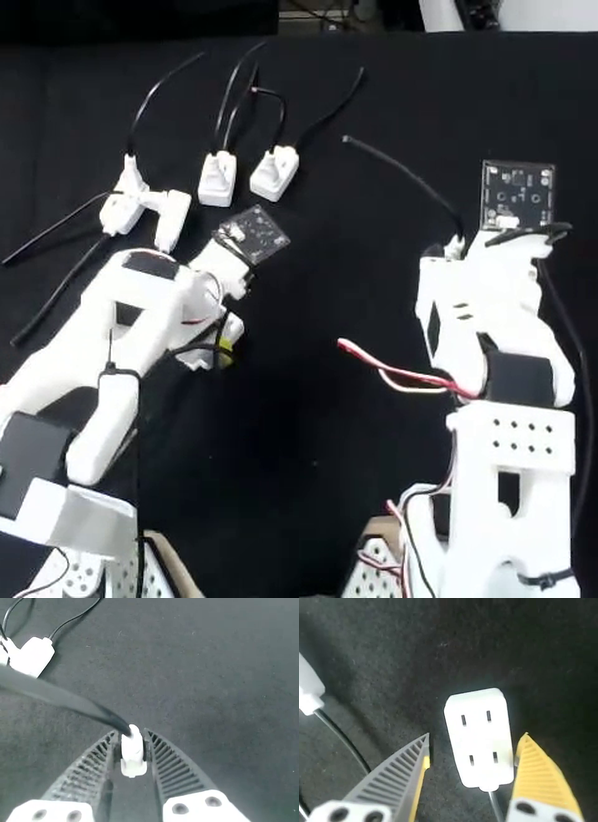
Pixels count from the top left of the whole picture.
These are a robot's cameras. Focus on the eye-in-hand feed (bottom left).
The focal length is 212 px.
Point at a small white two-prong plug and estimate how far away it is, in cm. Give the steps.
Pixel: (132, 754)
Endpoints: (121, 751), (143, 749)
Apparent size = sqrt((143 - 121)**2 + (751 - 749)**2) = 22 px
Real size ~ 1.2 cm
Distance from the camera = focal length * real size / apparent size = 212 * 1.2 / 22 = 11.6 cm
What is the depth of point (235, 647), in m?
0.282
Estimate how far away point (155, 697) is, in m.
0.254
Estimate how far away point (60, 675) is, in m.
0.264
